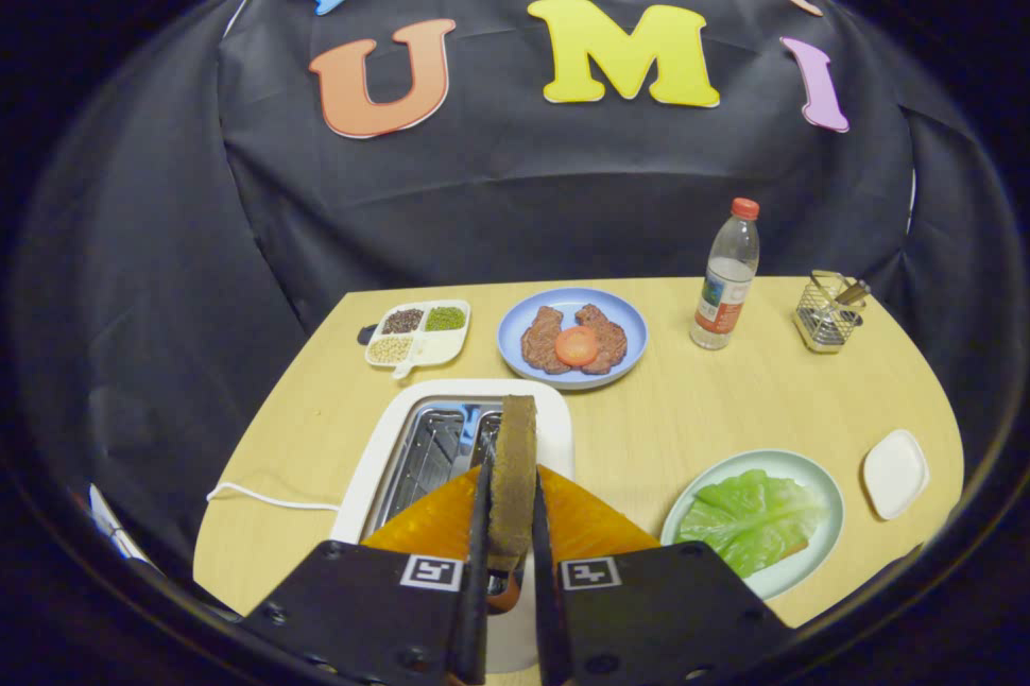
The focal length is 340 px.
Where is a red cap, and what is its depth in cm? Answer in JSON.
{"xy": [745, 209], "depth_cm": 30.5}
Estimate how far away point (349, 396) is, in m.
0.439
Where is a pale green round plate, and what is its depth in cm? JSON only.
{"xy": [784, 464], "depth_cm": 23.7}
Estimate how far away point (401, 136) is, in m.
0.559
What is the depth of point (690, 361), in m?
0.430
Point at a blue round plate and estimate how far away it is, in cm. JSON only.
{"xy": [566, 299], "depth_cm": 54.7}
